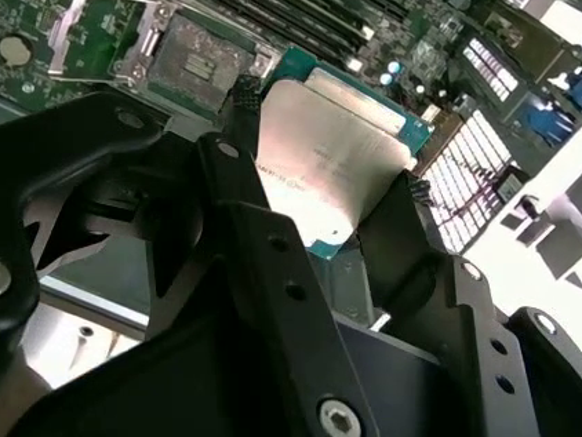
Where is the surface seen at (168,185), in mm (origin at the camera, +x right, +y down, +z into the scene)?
(-23, -6, 103)

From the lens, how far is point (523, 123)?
268mm

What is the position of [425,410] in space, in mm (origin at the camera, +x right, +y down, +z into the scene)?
(20, 28, 81)

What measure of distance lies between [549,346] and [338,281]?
0.27 meters

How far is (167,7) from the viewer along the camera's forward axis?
0.34 metres

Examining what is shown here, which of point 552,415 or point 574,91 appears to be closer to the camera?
point 552,415

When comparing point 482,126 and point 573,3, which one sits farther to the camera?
point 482,126

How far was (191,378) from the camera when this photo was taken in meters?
0.07

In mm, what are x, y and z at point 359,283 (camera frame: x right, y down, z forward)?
(45, 42, 363)

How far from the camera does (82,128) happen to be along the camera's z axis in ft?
0.31

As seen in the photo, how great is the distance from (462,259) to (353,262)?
10.23 inches

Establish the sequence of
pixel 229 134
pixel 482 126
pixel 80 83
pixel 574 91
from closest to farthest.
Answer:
pixel 229 134
pixel 574 91
pixel 482 126
pixel 80 83

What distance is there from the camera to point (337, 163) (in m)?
0.15

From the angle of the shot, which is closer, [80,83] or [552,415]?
[552,415]

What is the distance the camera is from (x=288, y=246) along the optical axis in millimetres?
88

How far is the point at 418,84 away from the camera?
371 millimetres

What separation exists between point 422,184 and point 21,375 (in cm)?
11.1

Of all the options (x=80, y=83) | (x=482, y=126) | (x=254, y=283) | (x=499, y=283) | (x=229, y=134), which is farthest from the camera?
(x=499, y=283)

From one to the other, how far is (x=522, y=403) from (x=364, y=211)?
0.08 metres

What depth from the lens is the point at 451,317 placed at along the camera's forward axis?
102 millimetres

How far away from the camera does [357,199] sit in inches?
5.99

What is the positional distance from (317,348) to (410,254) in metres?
0.06

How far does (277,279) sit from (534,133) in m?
0.23
